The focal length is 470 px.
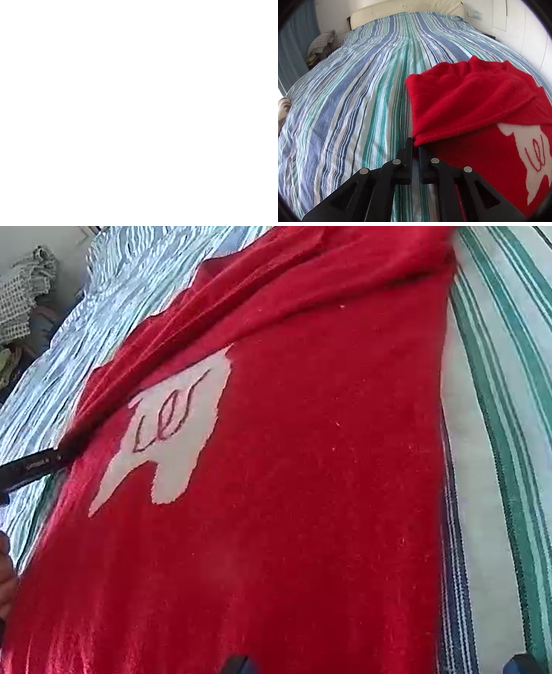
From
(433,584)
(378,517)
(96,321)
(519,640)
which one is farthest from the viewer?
(96,321)

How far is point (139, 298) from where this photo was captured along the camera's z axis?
2.499ft

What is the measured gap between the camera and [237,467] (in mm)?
216

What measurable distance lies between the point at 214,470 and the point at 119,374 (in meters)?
0.26

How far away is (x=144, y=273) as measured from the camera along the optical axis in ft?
3.28

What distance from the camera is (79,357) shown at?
31.48 inches

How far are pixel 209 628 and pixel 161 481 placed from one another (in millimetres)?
107

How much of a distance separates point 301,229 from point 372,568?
0.32 meters

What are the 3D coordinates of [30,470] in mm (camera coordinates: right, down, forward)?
(-204, 6, 352)

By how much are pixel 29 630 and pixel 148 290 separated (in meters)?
0.63

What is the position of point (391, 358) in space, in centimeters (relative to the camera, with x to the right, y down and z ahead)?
(4.8, -4.1, 19.9)

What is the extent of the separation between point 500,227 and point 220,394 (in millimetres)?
189

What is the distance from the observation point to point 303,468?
18.6 cm

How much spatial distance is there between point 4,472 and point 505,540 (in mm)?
352

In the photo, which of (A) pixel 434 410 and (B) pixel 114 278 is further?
(B) pixel 114 278

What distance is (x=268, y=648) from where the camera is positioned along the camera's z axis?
0.15m

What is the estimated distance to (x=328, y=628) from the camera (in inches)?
5.45

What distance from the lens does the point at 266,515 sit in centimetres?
18.3

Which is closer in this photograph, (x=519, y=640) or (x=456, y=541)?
(x=519, y=640)

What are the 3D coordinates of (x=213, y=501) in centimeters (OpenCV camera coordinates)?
(-2.9, 2.2, 21.2)

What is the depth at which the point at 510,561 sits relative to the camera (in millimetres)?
119

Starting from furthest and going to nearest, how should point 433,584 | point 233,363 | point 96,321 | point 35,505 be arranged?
point 96,321 > point 35,505 > point 233,363 > point 433,584

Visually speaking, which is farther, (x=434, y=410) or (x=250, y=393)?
(x=250, y=393)
